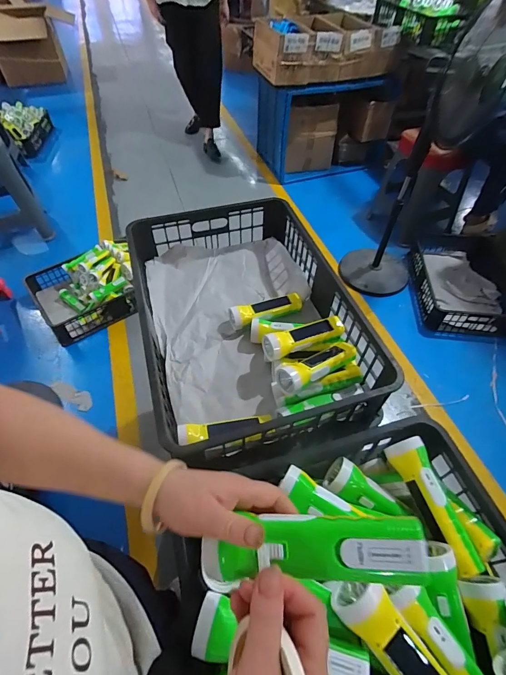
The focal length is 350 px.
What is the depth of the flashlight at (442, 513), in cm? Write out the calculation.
Edge pixels: (399, 441), (469, 578)
Real size ≈ 20.3 cm
Apparent size = √((469 − 399)² + (578 − 441)²) = 154 px
Distance = focal length × real size ÷ apparent size = 350 × 20.3 ÷ 154 = 46.1 cm
